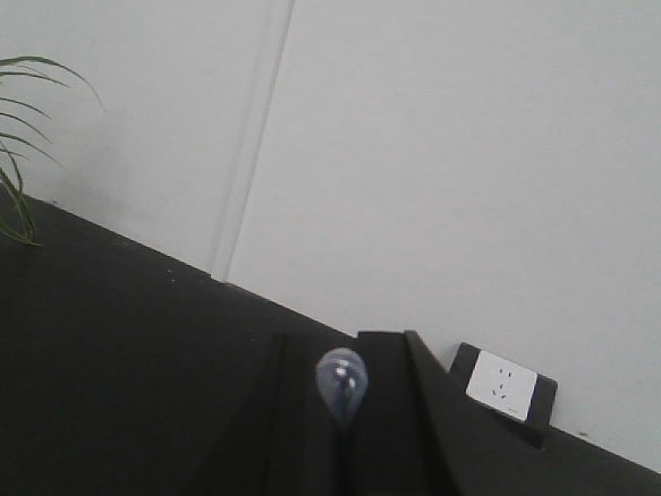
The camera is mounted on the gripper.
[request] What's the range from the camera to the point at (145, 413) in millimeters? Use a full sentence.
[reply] The camera's distance to the point at (145, 413) comes out to 619 mm.
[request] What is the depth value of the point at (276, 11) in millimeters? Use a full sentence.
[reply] The point at (276, 11) has a depth from the camera of 908 mm.
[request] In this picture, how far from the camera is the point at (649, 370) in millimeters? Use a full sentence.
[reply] From the lens, the point at (649, 370) is about 789 mm away.
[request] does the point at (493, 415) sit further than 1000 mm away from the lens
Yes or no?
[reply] no
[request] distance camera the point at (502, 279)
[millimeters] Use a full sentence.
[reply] The point at (502, 279) sits 844 mm from the camera.
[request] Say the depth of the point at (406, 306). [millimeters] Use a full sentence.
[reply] The distance from the camera to the point at (406, 306) is 908 mm.
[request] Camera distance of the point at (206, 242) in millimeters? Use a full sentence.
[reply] Along the camera's viewing axis, the point at (206, 242) is 1025 mm out.
